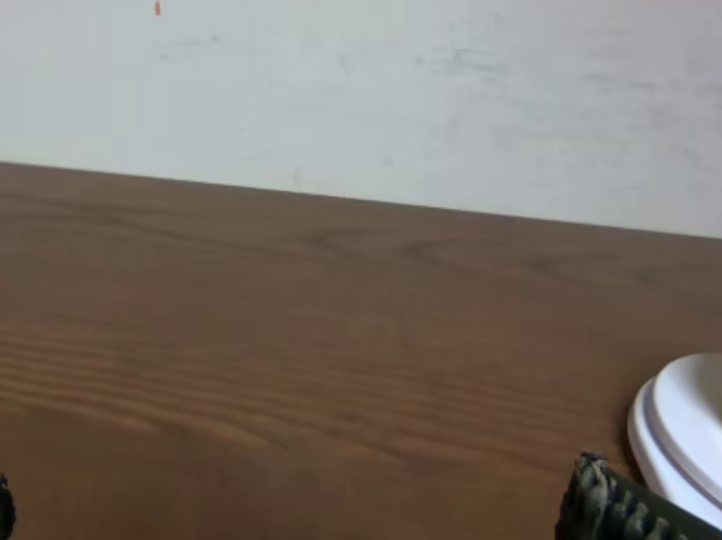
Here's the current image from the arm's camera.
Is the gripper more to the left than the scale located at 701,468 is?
Yes.

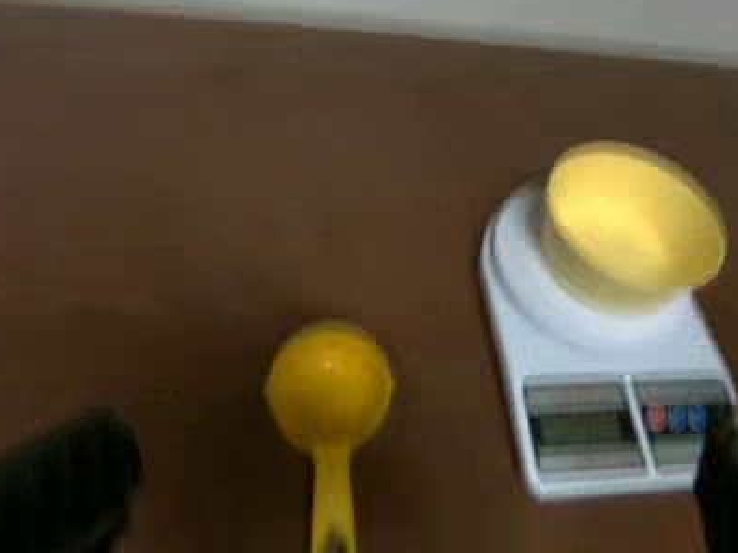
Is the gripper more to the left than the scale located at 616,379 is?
Yes.

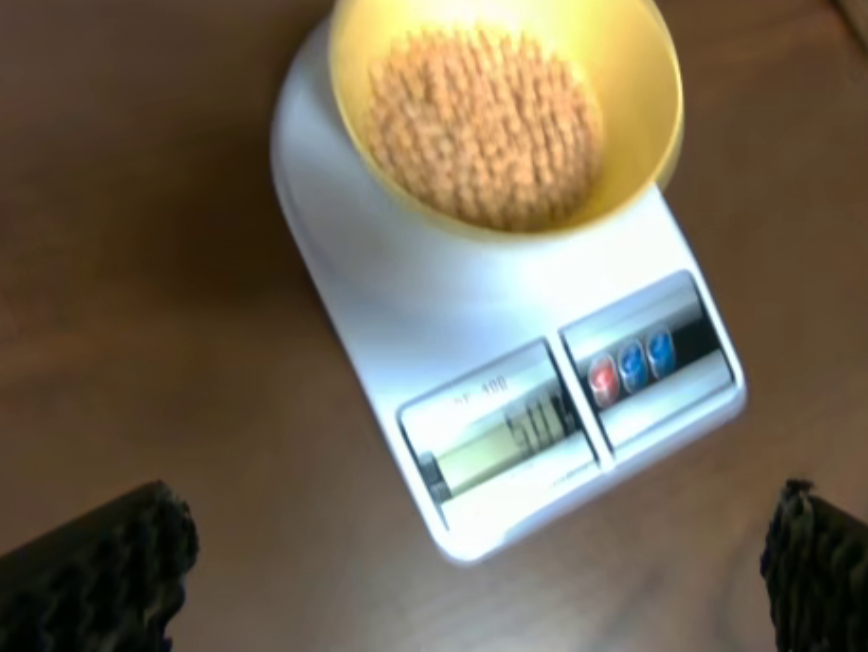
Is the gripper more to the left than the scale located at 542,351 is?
Yes.

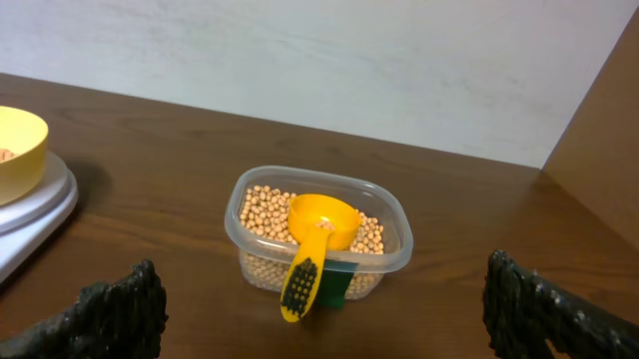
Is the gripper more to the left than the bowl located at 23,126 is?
No.

